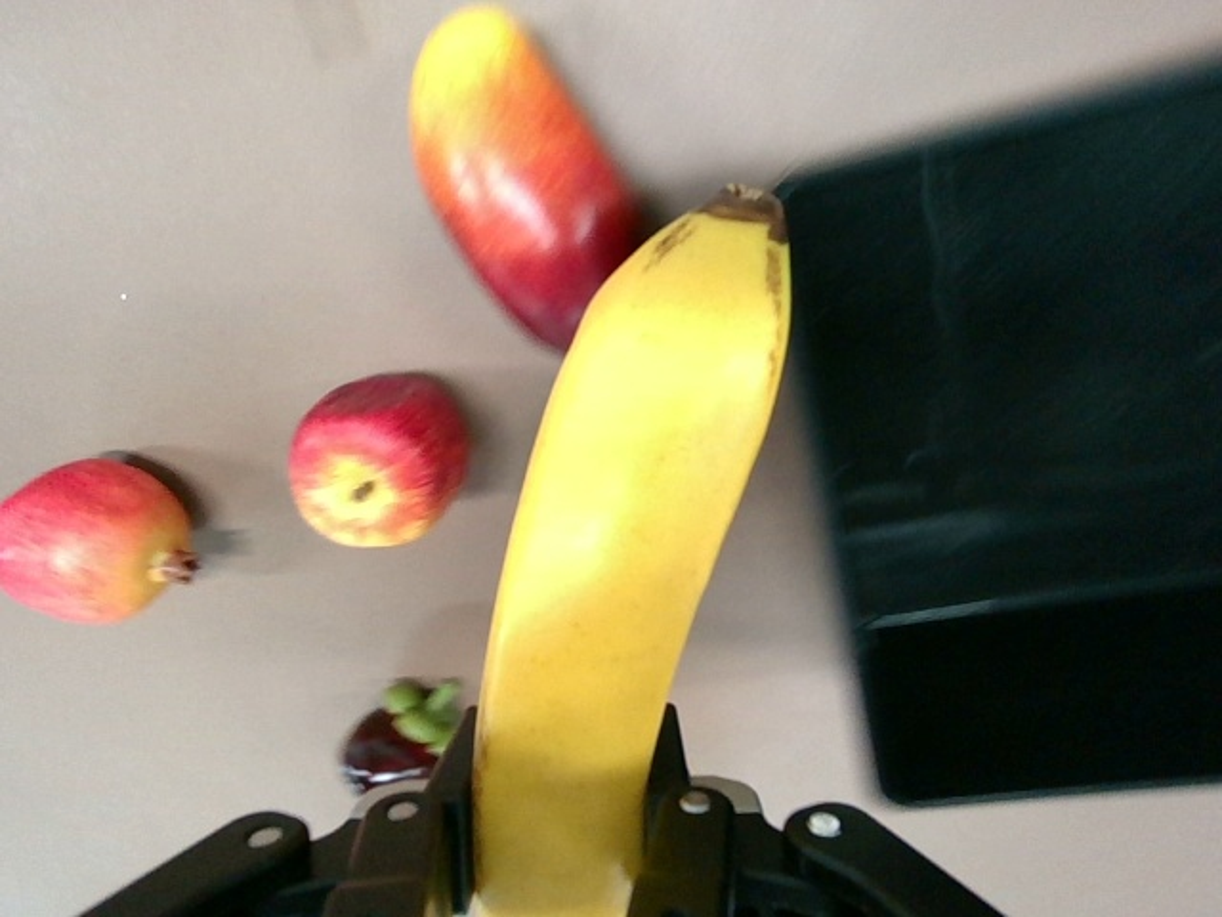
- To keep the apple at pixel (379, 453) in view, which half of the photo should you cover, the right or left?
= right
- If the apple is tapped gently on its left side as the camera sees it, so it shifts a bit, are the banana and the apple further apart or closer together afterwards?
= closer together
- If a depth cutoff kept only the closer of the banana and the apple, would the banana be kept?
= yes
- In a depth image where larger numbers mean farther from the camera, which would have the larger value, the banana or the oblong red-yellow fruit at pixel (524, 186)?
= the oblong red-yellow fruit
